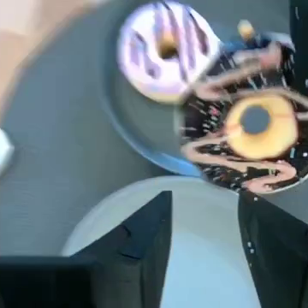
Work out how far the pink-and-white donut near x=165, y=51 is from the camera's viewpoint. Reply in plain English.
The pink-and-white donut near x=165, y=51 sits about 0.229 m away.
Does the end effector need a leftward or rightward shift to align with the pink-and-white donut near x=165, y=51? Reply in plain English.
Left, I think.
